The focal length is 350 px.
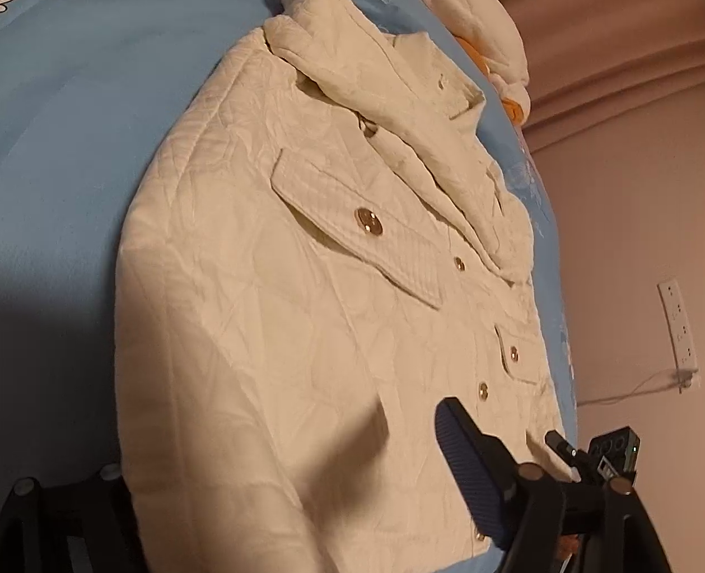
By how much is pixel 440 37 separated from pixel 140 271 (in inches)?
22.02

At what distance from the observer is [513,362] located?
1.097ft

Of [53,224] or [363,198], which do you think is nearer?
[53,224]

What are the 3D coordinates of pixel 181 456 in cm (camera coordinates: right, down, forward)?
(-3.9, 3.8, 6.4)

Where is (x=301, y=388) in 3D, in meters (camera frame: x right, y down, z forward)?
(-0.017, 0.035, 0.113)

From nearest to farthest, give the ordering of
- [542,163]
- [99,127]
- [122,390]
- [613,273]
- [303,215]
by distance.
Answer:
1. [122,390]
2. [99,127]
3. [303,215]
4. [613,273]
5. [542,163]

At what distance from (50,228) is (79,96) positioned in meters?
0.064

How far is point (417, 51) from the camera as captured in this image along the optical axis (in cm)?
36.5

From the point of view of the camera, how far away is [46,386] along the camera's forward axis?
6.4cm

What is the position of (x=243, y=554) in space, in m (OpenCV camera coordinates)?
(-0.024, 0.060, 0.057)

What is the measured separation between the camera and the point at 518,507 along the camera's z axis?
6.6 centimetres

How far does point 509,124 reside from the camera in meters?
0.609

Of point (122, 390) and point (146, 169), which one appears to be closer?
point (122, 390)

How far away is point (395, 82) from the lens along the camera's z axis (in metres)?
0.262

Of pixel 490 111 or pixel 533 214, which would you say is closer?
pixel 490 111

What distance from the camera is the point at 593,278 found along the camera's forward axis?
1140 millimetres

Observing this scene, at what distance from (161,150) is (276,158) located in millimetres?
56

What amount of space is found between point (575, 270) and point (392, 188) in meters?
1.347

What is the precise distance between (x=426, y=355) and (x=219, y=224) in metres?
0.130

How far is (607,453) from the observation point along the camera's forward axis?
307 mm

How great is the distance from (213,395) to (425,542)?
14.9 cm

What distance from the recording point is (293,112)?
0.171m

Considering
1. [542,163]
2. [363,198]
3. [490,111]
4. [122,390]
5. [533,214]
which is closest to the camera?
[122,390]
